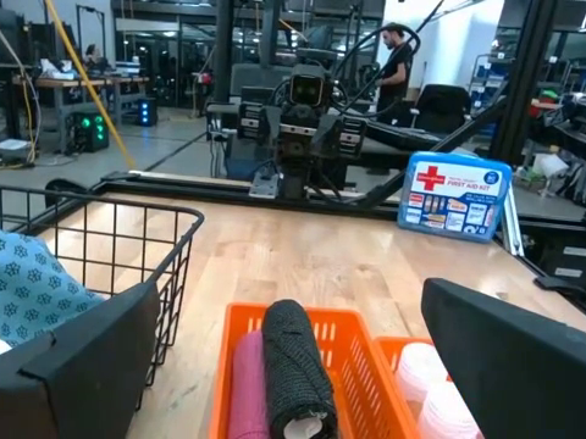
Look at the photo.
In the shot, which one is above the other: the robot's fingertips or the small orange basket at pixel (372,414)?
The robot's fingertips

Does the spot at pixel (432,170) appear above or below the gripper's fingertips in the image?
Above

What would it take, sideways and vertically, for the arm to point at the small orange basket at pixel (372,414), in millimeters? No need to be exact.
68 mm to the right, 156 mm down

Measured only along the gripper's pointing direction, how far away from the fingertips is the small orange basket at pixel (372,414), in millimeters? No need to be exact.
About 109 mm

